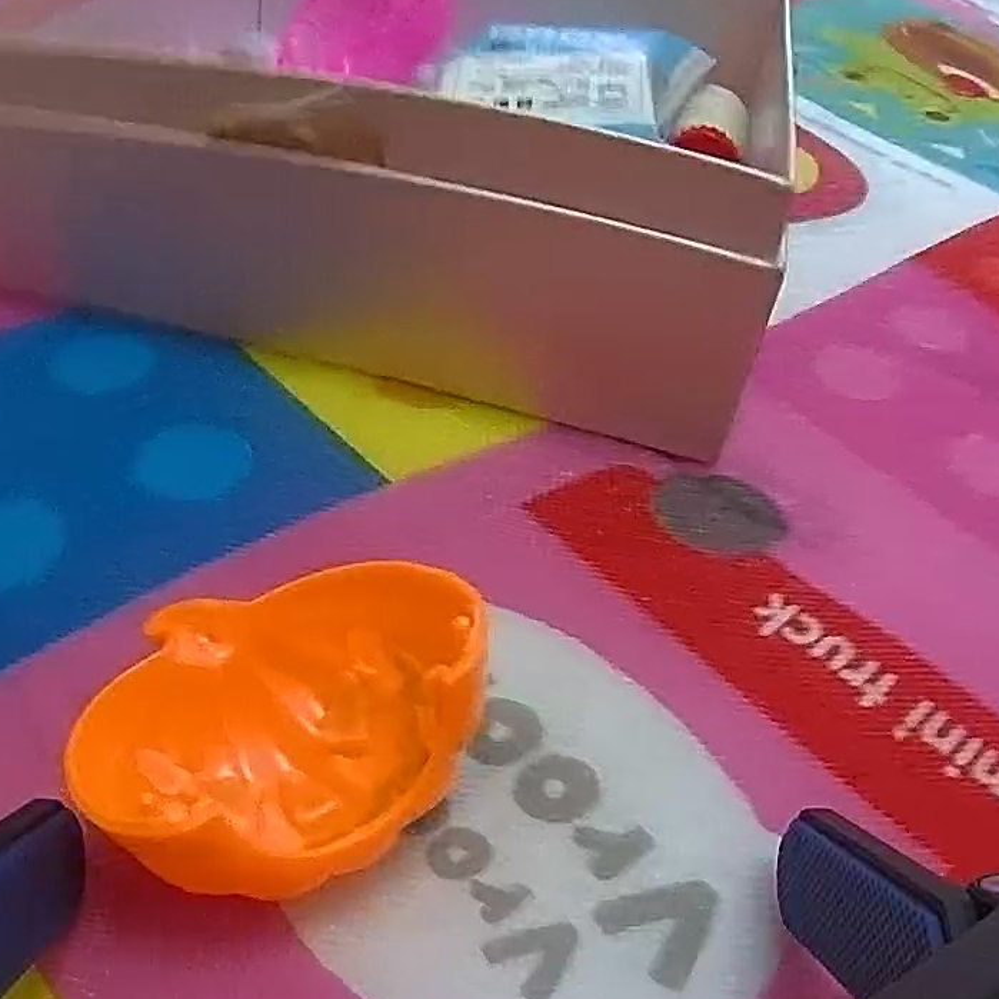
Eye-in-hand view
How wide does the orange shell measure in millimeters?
55 mm
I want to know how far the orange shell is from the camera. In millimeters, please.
140 mm
